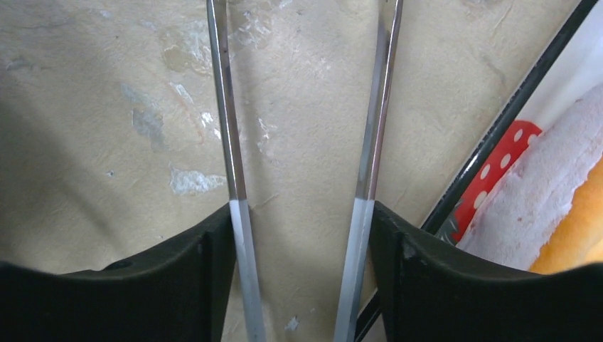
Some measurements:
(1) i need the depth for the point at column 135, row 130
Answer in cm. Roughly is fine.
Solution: It's 16 cm away.
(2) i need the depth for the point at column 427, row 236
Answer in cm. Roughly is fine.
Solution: It's 10 cm away.
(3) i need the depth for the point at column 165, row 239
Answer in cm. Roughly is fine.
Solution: It's 15 cm away.
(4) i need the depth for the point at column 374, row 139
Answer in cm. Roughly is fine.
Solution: It's 15 cm away.
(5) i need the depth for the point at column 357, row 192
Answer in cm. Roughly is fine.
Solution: It's 15 cm away.
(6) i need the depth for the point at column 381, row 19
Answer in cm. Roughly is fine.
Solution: It's 15 cm away.
